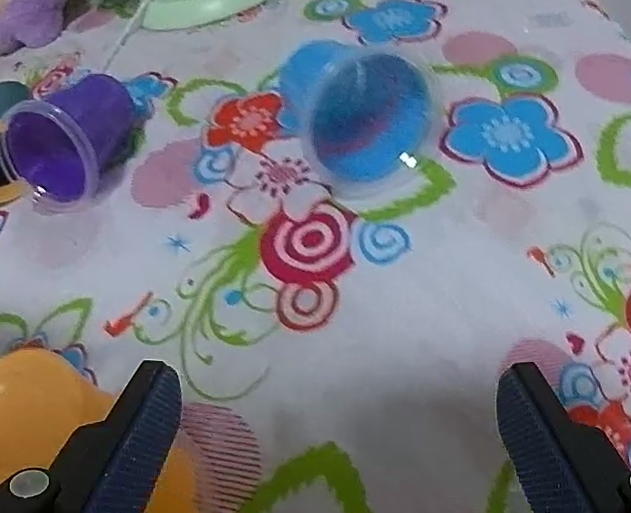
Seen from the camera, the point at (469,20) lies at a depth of 39.7 cm.
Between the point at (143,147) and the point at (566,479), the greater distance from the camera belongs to the point at (143,147).
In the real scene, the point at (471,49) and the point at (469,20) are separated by 4.8 cm, point to point.
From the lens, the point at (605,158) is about 27.3 cm away.
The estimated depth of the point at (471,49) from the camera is 36.7 cm.
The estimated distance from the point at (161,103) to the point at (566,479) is 38.8 cm.
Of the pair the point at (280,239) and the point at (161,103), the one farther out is the point at (161,103).
